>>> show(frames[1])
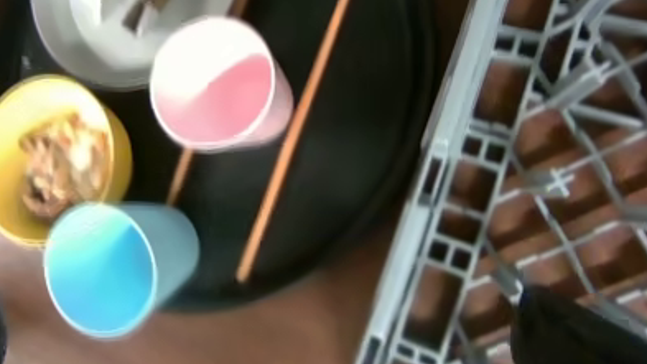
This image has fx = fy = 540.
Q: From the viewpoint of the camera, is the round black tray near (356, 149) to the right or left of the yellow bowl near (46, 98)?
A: right
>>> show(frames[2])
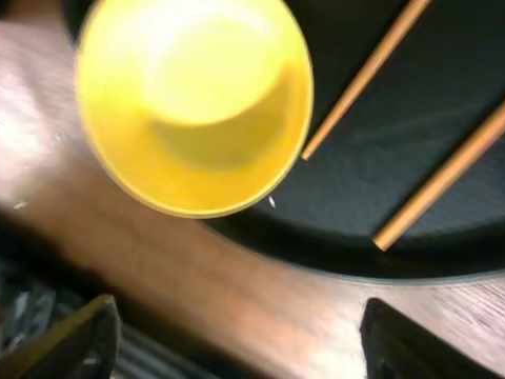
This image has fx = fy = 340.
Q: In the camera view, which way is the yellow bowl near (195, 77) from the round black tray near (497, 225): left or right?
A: left
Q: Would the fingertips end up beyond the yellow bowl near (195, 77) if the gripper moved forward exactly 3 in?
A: No.
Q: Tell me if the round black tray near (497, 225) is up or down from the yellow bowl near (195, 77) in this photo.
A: down
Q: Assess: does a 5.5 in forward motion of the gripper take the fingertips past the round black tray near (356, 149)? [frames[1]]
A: No.
